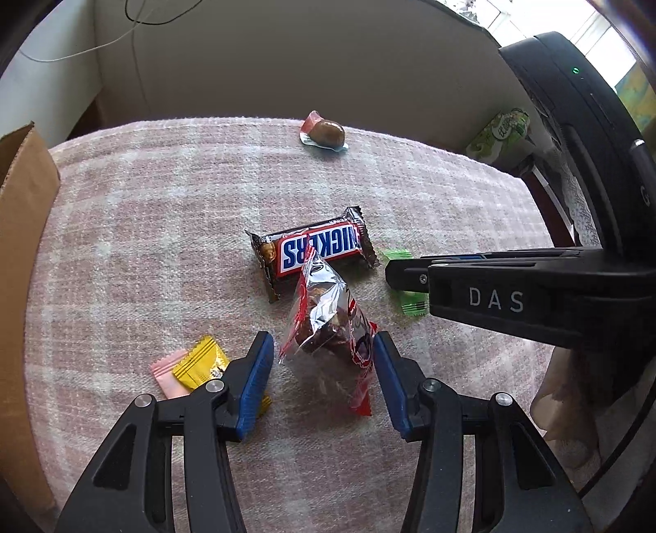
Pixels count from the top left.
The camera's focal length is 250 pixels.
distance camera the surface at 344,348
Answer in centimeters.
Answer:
10.3 centimeters
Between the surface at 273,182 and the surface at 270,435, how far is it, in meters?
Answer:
0.153 meters
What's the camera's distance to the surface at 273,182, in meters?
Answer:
0.161 meters
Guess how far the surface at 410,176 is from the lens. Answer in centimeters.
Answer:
20.8 centimeters
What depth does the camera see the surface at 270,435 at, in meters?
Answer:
0.106 meters
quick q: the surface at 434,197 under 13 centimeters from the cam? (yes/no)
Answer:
No
